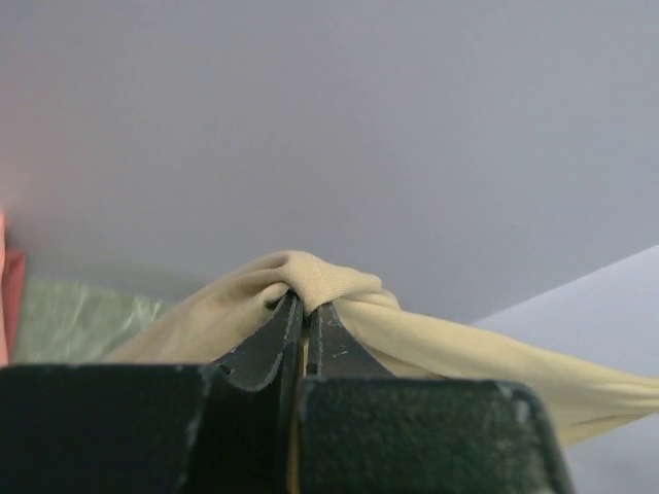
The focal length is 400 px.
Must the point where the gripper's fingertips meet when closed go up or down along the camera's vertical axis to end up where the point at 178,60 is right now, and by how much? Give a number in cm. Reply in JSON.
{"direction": "up", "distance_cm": 16.7}

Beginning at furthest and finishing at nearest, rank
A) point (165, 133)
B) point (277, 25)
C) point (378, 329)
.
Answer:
point (165, 133) → point (277, 25) → point (378, 329)

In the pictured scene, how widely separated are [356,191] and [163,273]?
29.2cm

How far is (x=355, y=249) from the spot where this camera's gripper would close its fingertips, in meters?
0.443

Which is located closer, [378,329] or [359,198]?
[378,329]

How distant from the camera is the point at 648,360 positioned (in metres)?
0.715

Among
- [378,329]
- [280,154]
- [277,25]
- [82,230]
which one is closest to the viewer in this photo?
[378,329]

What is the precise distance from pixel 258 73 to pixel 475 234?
1.342 ft

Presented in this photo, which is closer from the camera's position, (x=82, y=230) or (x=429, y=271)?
(x=82, y=230)

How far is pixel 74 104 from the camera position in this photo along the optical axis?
0.332 m

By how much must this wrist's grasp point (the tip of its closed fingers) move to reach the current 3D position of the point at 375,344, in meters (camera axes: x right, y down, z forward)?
(0.025, 0.021, 0.016)

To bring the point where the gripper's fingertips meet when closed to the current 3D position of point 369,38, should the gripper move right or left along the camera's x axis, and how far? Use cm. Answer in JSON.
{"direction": "right", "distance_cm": 3.9}

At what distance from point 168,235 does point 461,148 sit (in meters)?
0.360

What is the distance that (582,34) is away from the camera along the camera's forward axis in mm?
346

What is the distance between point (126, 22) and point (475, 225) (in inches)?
19.23

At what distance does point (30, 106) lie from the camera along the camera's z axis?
1.073 feet

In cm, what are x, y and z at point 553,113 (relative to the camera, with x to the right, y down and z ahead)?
(23.8, -14.4, 42.2)

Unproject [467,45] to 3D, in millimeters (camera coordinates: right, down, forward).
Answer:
(119, -174, 340)

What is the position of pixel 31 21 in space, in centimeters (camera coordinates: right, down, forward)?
(-20.5, -15.8, 27.6)

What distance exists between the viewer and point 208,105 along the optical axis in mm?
353

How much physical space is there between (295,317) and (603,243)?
776mm

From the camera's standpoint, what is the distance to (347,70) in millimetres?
345

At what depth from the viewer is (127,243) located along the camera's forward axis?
0.492 metres

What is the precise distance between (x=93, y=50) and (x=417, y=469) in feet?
1.197

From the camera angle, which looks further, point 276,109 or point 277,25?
point 276,109

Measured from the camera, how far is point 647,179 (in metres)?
0.557

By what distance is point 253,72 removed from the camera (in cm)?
33.3
